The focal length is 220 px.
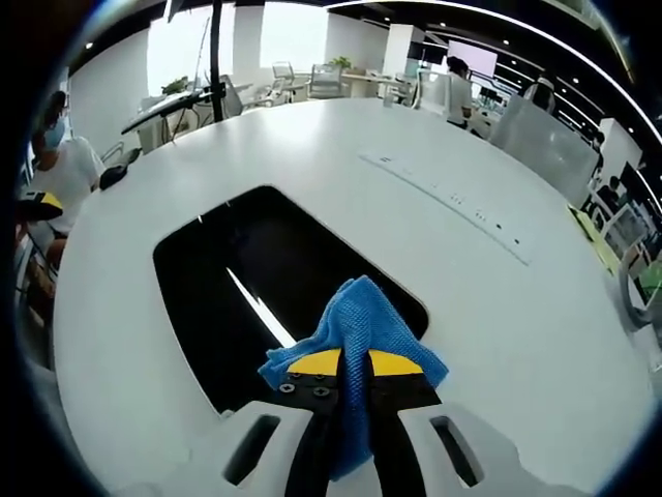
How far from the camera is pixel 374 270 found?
0.605ft

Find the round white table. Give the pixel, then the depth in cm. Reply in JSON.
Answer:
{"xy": [467, 155], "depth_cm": 44.2}

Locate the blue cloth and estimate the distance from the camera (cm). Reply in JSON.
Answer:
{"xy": [352, 322], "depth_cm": 12.2}

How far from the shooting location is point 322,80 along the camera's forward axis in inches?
101.16

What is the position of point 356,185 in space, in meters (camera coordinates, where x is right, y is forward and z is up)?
(0.019, 0.278, 0.087)

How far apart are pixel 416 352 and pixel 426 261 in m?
0.111

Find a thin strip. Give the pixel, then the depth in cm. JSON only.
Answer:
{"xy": [445, 192], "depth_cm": 29.7}

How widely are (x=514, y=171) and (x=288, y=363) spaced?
2.373 feet

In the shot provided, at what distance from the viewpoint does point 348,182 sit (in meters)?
0.282

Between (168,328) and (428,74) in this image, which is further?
(428,74)

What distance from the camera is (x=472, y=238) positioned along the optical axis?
23.6cm

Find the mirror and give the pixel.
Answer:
(239, 280)

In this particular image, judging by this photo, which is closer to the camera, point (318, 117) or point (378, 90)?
point (318, 117)

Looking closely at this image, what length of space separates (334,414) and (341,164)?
31.9 centimetres

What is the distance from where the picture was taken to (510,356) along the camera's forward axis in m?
0.139

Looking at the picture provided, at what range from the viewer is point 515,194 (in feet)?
1.166

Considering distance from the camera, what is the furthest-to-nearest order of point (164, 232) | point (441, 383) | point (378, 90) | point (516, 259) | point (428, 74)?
point (378, 90) > point (428, 74) > point (516, 259) > point (164, 232) > point (441, 383)

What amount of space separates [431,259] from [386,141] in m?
0.315

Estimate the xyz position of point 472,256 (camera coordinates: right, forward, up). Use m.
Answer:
(0.147, 0.216, -0.004)

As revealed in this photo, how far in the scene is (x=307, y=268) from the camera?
18.0 centimetres

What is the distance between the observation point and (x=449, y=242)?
0.741ft
